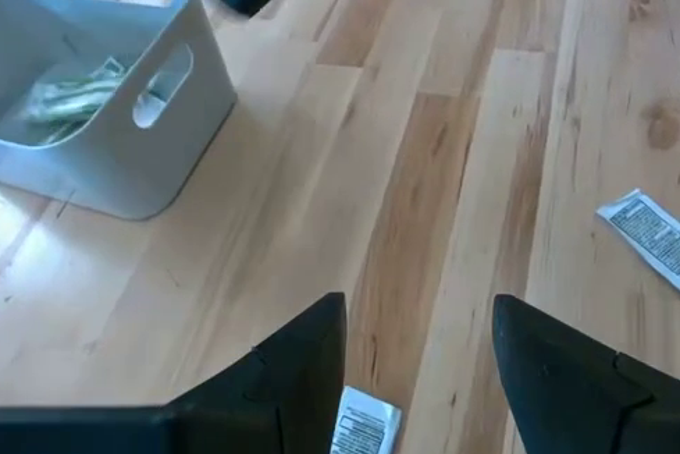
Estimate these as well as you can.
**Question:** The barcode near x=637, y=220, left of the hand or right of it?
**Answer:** Right.

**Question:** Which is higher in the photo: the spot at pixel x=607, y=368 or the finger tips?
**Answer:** The finger tips.

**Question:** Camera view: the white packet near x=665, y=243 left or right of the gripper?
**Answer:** Right.

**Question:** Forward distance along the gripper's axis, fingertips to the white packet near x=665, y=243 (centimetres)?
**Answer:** Roughly 12.4 cm.

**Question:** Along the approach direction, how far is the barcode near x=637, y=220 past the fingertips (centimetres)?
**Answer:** Roughly 13.5 cm.

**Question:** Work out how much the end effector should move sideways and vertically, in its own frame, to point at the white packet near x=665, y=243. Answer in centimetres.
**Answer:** 13.6 cm to the right / 2.6 cm down.

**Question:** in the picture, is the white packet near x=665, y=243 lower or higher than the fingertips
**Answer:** Higher.

